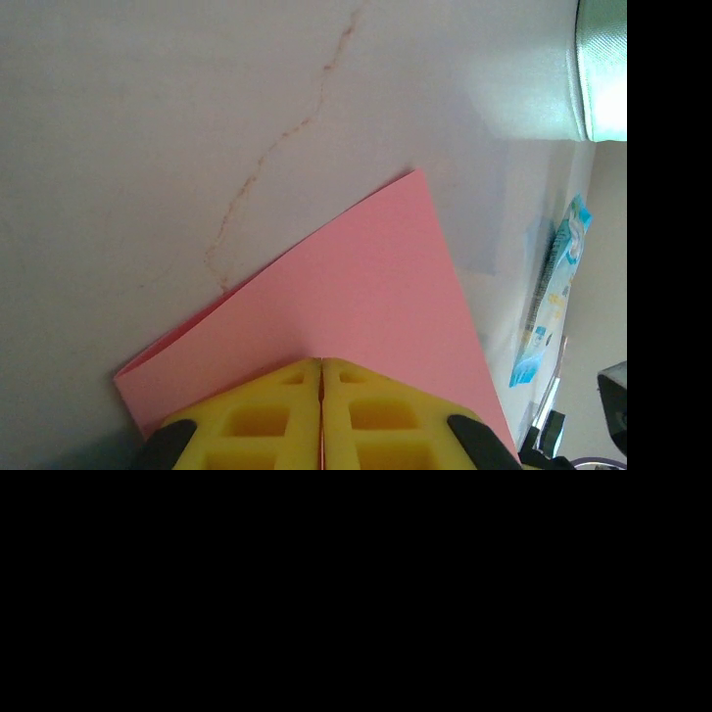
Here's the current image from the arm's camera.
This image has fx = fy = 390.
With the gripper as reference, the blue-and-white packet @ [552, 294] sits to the right.
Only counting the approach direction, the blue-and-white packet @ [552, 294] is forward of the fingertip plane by 8 inches.
